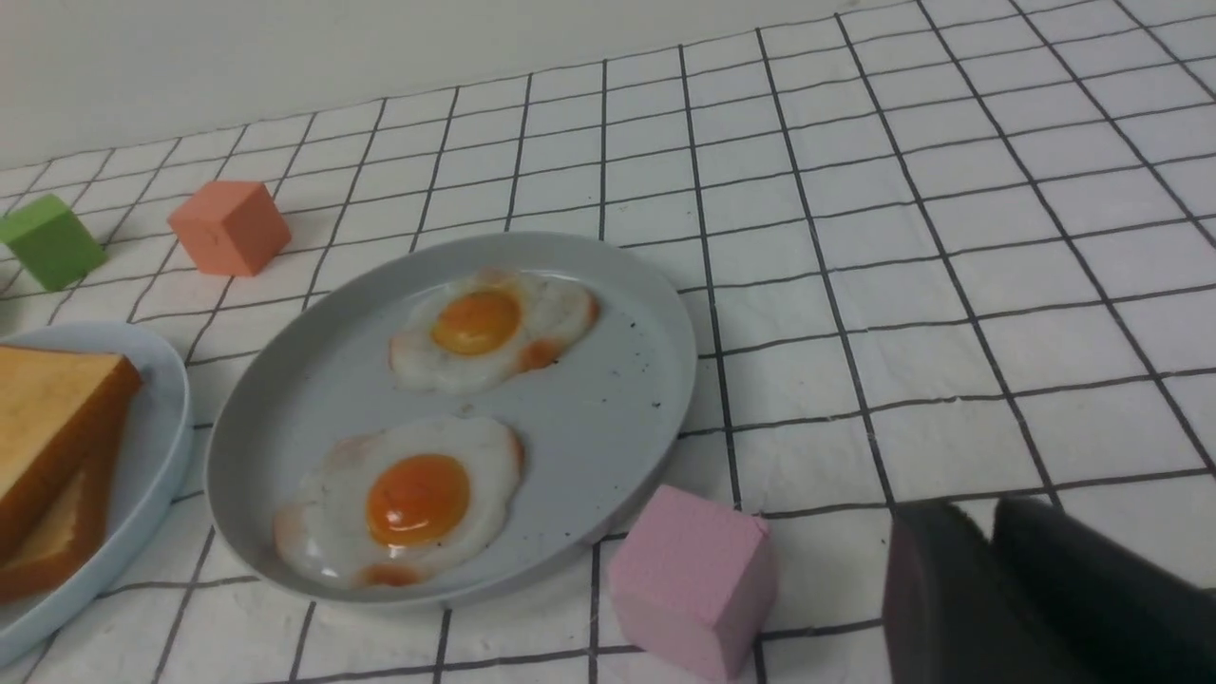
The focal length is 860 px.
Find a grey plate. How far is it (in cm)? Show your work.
Position in the image: (593, 409)
Edges: (207, 498), (694, 352)
Apparent size = sqrt((694 - 207)^2 + (498 - 352)^2) = 508 px
Real size ≈ 18.4 cm
Depth = focal length * real size / apparent size = 860 * 18.4 / 508 = 31.1 cm
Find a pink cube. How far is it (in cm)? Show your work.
Position in the image: (694, 563)
Edges: (621, 546), (767, 614)
Apparent size = sqrt((767 - 621)^2 + (614 - 546)^2) = 161 px
Real size ≈ 4.6 cm
Depth = focal length * real size / apparent size = 860 * 4.6 / 161 = 24.6 cm
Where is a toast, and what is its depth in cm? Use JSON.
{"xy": [69, 390], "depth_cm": 33.6}
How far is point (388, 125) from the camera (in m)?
0.544
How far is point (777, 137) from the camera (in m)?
0.441
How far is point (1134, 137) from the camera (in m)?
0.380
